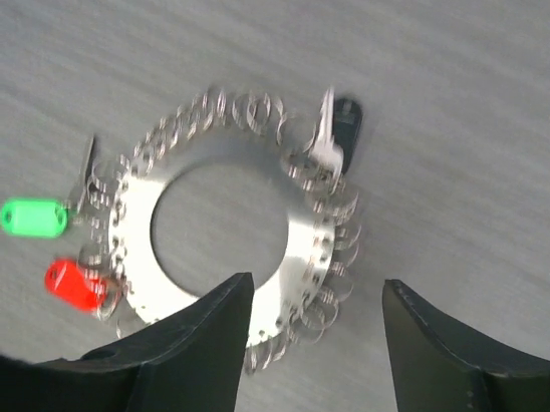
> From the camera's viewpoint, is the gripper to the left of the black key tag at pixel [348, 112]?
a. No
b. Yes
b. Yes
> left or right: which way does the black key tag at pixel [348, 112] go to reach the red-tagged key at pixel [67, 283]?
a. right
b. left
b. left
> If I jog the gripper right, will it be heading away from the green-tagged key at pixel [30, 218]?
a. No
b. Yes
b. Yes
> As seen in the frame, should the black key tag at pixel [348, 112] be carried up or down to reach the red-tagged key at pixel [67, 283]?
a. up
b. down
b. down
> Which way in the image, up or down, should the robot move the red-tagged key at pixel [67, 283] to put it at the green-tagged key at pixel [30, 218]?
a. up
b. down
a. up
